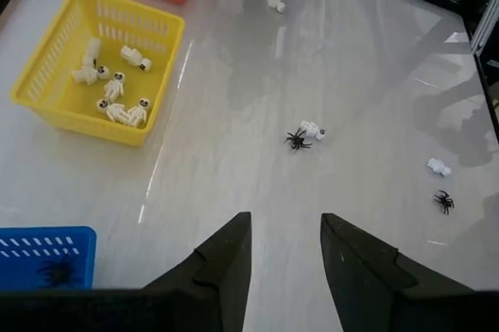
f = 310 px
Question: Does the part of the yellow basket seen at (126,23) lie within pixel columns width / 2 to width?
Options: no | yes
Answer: no

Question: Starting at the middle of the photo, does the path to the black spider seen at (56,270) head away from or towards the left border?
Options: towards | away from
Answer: towards

